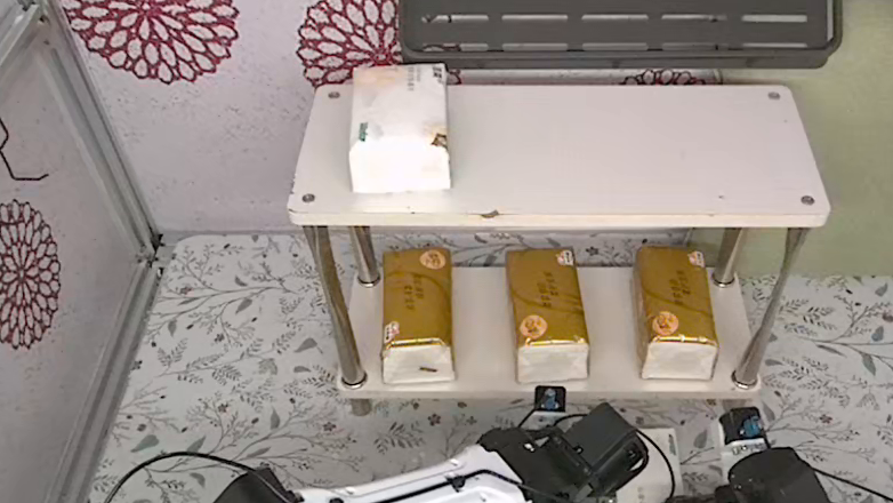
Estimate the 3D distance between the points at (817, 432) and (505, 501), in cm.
57.7
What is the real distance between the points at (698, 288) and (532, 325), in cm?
21.2
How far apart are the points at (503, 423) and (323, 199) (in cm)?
38.2
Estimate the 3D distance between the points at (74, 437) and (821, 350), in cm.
97.2
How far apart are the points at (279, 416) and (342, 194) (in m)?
0.378
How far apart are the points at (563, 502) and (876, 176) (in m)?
0.647
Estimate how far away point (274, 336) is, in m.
1.122
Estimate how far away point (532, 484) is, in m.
0.620
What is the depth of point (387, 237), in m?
1.245
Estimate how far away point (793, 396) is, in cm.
106.8
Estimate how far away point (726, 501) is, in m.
0.780
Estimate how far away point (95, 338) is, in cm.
116.7
